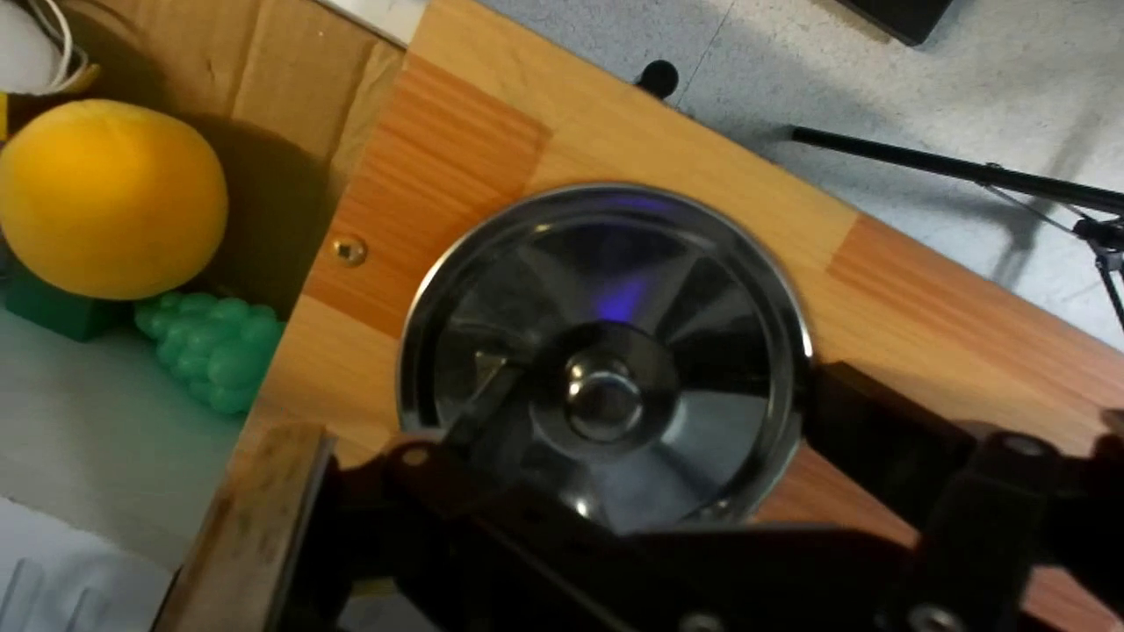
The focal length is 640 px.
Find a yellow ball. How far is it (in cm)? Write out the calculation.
Position in the image: (115, 197)
Endpoints: (114, 101), (114, 300)
Apparent span = 300 − 101 = 199 px
Real span ≈ 6.6 cm
Depth = focal length × real span ÷ apparent span = 640 × 6.6 ÷ 199 = 21.2 cm
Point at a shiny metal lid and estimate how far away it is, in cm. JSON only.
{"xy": [606, 360], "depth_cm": 15.0}
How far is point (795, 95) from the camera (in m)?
0.726
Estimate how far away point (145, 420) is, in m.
0.222
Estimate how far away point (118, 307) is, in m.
0.255
